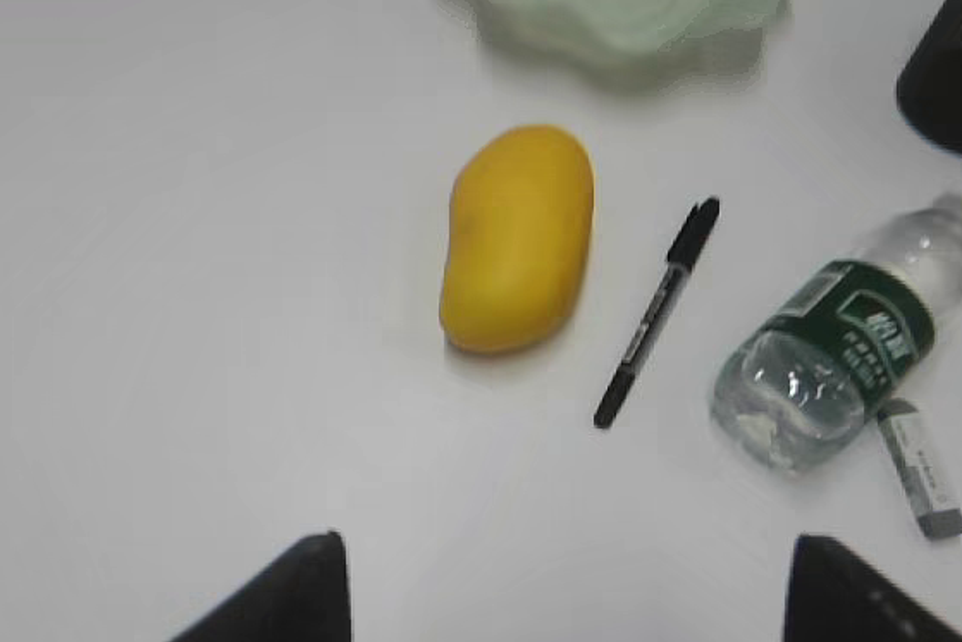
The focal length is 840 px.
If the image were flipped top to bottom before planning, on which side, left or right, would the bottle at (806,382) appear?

Right.

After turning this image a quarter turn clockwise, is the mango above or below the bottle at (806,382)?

Above.

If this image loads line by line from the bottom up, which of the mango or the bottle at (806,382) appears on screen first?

The bottle.

